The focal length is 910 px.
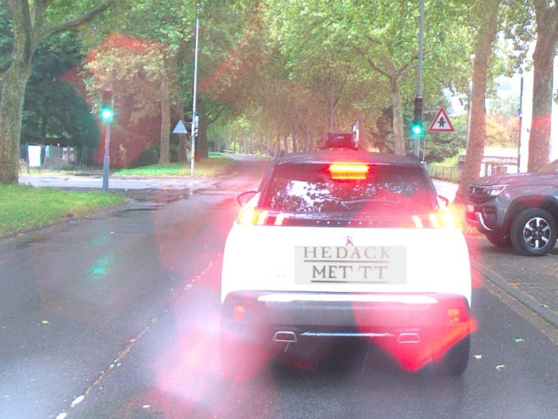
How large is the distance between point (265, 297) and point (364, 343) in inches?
27.7

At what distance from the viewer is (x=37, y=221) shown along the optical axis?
1846cm

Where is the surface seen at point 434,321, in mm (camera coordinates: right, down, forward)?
(1014, 694, 5927)

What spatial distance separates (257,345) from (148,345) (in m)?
1.71

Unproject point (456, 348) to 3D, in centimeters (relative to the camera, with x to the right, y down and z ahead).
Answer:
(115, 86, 588)

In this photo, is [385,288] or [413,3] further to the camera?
[413,3]

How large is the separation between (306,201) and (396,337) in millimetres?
1022

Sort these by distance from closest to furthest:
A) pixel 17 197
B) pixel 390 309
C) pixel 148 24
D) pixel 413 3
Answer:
pixel 390 309 < pixel 17 197 < pixel 413 3 < pixel 148 24

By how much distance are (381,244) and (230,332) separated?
3.64 feet

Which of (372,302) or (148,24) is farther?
(148,24)

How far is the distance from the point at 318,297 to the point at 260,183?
0.80 m

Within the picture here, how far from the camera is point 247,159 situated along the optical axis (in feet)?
19.7

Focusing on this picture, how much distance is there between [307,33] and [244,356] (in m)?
43.6

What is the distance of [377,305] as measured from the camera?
5938 millimetres

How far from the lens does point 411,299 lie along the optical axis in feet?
19.5

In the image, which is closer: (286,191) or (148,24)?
(286,191)

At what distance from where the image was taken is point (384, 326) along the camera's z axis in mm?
5893

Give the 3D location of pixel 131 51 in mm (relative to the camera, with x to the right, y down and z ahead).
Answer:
(-8892, -9066, 55624)

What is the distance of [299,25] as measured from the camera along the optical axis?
45.7 metres

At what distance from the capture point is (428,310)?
589 centimetres

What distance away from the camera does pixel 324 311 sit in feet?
19.5

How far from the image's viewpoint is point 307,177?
6.00 meters

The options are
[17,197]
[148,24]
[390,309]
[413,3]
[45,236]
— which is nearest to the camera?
[390,309]
